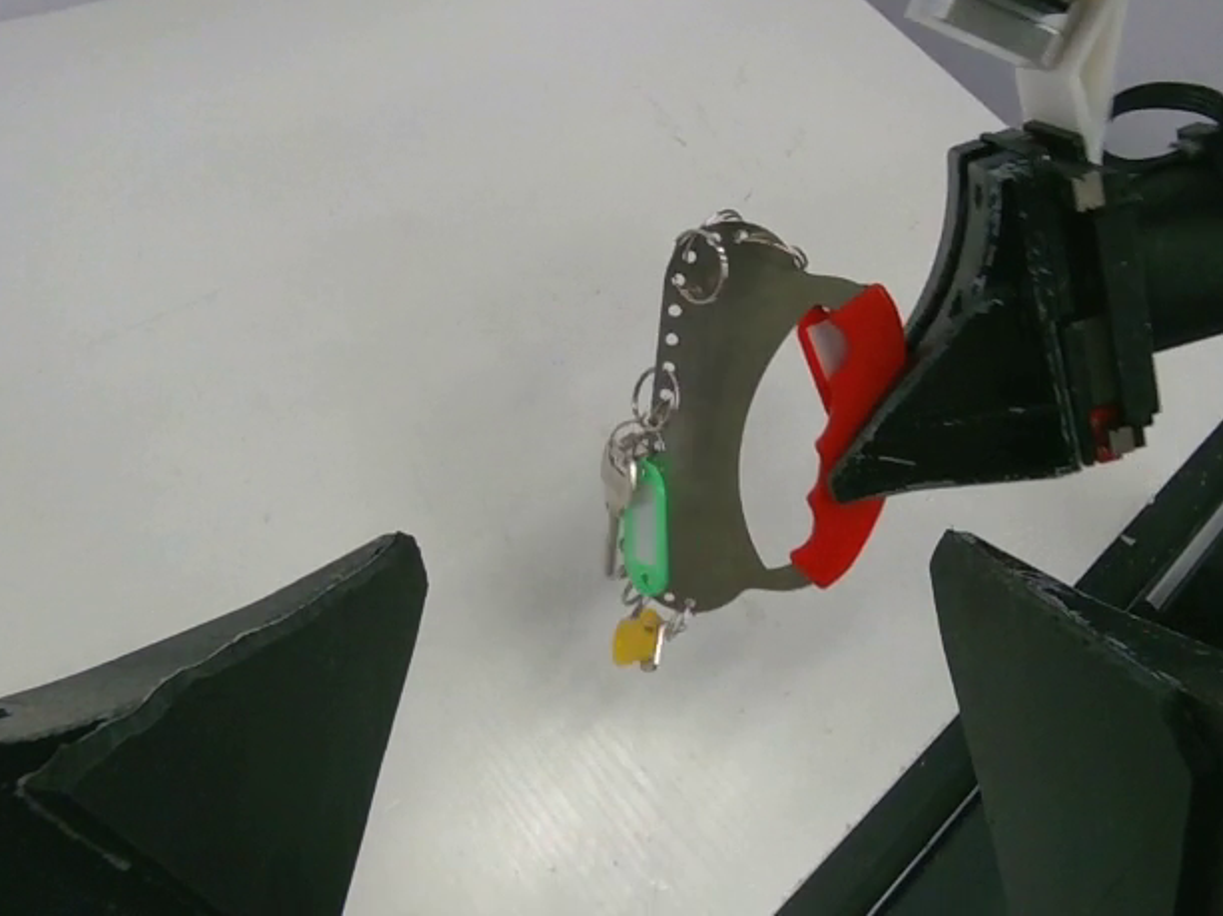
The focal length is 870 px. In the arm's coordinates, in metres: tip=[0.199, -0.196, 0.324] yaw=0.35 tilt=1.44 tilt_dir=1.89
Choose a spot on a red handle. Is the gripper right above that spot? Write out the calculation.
Red handle: pixel (852, 336)
Going straight down, the gripper lands at: (532, 818)
Offset right in the picture: about 0.070 m
Offset up in the picture: about 0.113 m
Picture right, in the arm's axes = (cos(yaw), sin(yaw)) = (cos(0.35), sin(0.35)) = (0.939, 0.343)
Picture up, in the arm's axes = (-sin(yaw), cos(yaw)) = (-0.343, 0.939)
Move = offset right * picture right + offset up * picture up = 0.070 * (0.939, 0.343) + 0.113 * (-0.343, 0.939) = (0.027, 0.130) m
Goal = tip + move = (0.199, -0.196) + (0.027, 0.130) = (0.226, -0.066) m
Length of the move = sqrt(0.027^2 + 0.130^2) = 0.133 m
Lined up (within 0.02 m)? 0.133 >= 0.02, so no
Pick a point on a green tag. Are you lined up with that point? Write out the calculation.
Green tag: pixel (647, 511)
Going straight down, the gripper lands at: (532, 818)
Offset right in the picture: about 0.017 m
Offset up in the picture: about 0.076 m
Picture right, in the arm's axes = (cos(yaw), sin(yaw)) = (cos(0.35), sin(0.35)) = (0.939, 0.343)
Picture up, in the arm's axes = (-sin(yaw), cos(yaw)) = (-0.343, 0.939)
Move = offset right * picture right + offset up * picture up = 0.017 * (0.939, 0.343) + 0.076 * (-0.343, 0.939) = (-0.010, 0.077) m
Goal = tip + move = (0.199, -0.196) + (-0.010, 0.077) = (0.189, -0.119) m
Length of the move = sqrt((-0.010)^2 + 0.077^2) = 0.078 m
Lined up (within 0.02 m)? 0.078 >= 0.02, so no
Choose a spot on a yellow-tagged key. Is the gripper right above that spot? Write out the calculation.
Yellow-tagged key: pixel (635, 645)
Going straight down, the gripper lands at: (532, 818)
Offset right in the picture: about 0.042 m
Offset up in the picture: about 0.079 m
Picture right, in the arm's axes = (cos(yaw), sin(yaw)) = (cos(0.35), sin(0.35)) = (0.939, 0.343)
Picture up, in the arm's axes = (-sin(yaw), cos(yaw)) = (-0.343, 0.939)
Move = offset right * picture right + offset up * picture up = 0.042 * (0.939, 0.343) + 0.079 * (-0.343, 0.939) = (0.012, 0.089) m
Goal = tip + move = (0.199, -0.196) + (0.012, 0.089) = (0.211, -0.107) m
Length of the move = sqrt(0.012^2 + 0.089^2) = 0.090 m
Lined up (within 0.02 m)? 0.090 >= 0.02, so no
